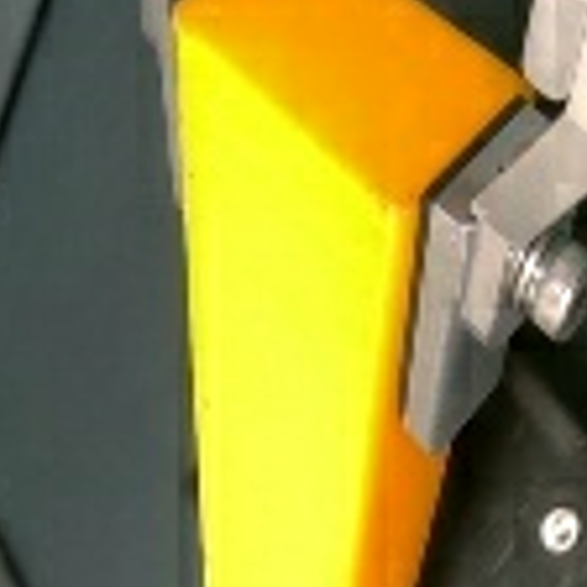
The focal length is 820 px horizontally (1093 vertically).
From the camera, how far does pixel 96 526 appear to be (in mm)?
354

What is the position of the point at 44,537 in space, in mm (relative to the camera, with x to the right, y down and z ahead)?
(-116, 85, 374)

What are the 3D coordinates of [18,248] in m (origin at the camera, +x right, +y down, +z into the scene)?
(-0.127, -0.015, 0.382)

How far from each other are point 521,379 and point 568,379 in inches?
1.28

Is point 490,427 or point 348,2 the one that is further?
point 490,427

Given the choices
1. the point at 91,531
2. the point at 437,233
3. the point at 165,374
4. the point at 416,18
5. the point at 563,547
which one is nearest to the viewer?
the point at 437,233

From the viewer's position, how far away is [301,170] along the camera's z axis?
0.127 meters

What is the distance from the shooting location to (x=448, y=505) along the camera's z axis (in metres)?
0.257

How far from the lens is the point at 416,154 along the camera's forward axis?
12.0 centimetres

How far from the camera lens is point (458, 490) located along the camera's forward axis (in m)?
0.255

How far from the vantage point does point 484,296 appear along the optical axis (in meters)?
0.112

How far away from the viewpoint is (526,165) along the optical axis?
0.356 feet

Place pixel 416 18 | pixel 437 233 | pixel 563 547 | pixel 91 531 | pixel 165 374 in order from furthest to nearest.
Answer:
pixel 91 531
pixel 165 374
pixel 563 547
pixel 416 18
pixel 437 233

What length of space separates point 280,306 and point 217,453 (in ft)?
0.171

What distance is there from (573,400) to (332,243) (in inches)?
4.26

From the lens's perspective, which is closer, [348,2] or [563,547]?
[348,2]

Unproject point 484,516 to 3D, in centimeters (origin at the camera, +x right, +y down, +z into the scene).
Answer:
(5.9, 5.2, 25.0)

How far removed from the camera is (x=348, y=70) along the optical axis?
0.431 ft

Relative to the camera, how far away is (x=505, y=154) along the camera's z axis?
0.121 m

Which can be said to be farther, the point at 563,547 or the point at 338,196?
the point at 563,547

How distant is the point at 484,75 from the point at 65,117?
0.883 feet

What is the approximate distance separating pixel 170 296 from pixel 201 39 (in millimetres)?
202
